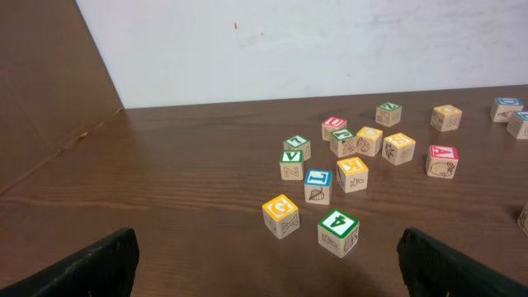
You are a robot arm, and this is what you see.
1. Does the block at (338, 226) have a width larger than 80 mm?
nope
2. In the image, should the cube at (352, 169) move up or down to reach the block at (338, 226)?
down
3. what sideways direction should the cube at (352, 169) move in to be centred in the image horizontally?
left
